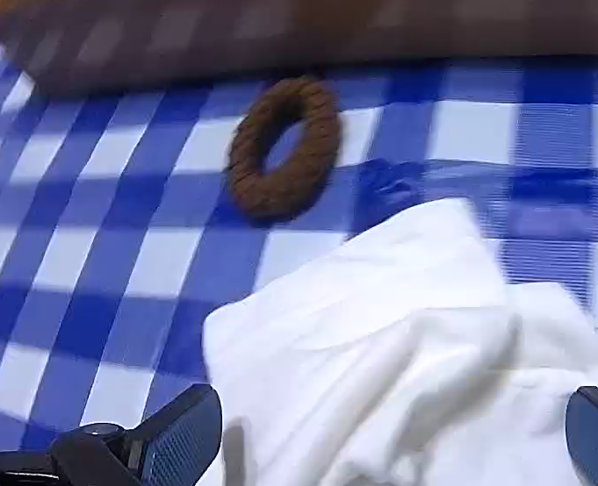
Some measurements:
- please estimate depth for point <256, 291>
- ~20.0 cm.
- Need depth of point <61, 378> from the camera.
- ~23.2 cm.
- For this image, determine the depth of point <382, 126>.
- ~23.2 cm.
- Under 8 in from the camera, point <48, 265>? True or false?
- False.
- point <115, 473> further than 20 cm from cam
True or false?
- False.
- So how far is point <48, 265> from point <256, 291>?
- ~11.7 cm.
